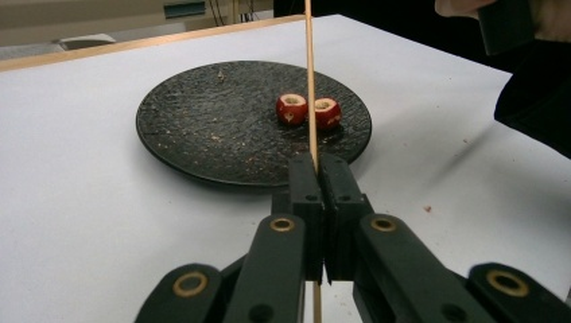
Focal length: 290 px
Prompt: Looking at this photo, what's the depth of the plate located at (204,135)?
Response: 25.0 centimeters.

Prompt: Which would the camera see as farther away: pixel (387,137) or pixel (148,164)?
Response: Pixel (387,137).

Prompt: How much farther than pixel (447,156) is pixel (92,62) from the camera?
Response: 8.9 centimeters.

